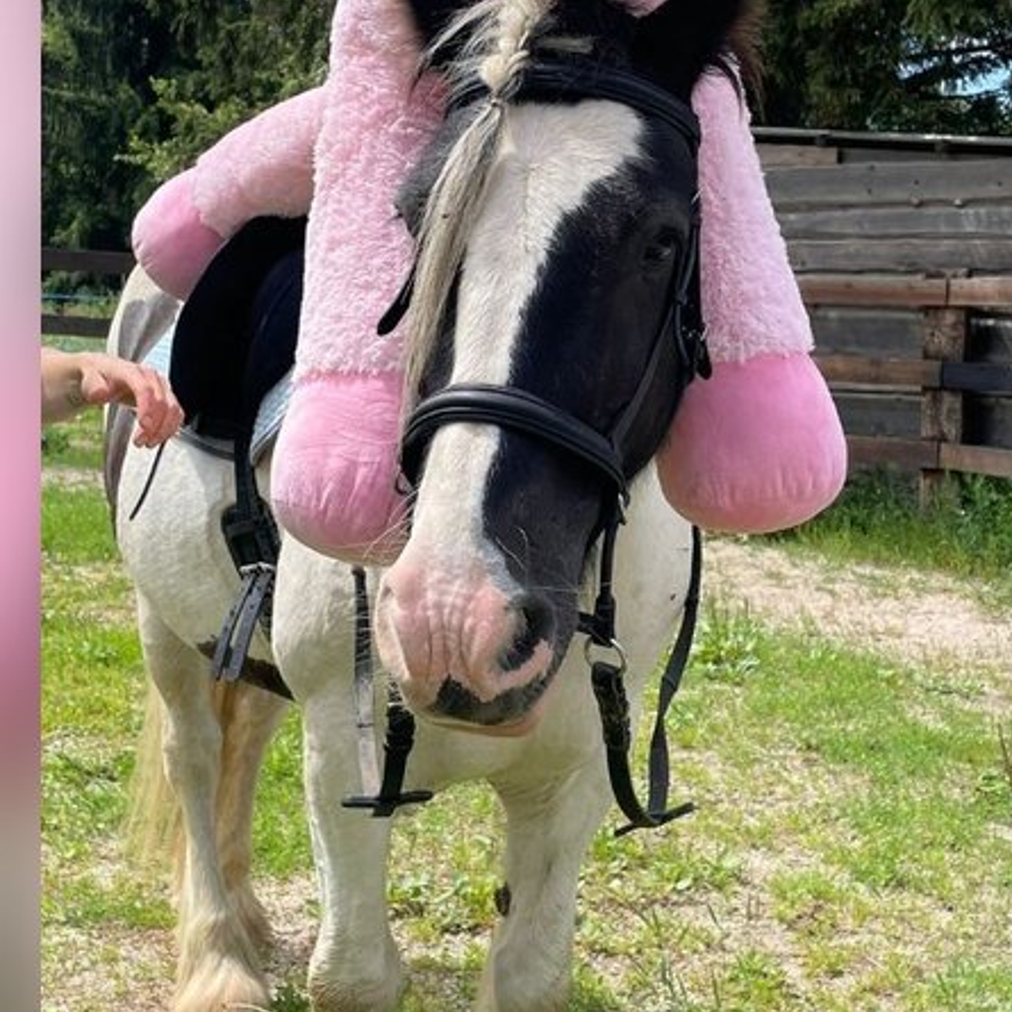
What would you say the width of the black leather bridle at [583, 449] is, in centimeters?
30.5 centimeters

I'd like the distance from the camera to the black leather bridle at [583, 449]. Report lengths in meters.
1.634 meters

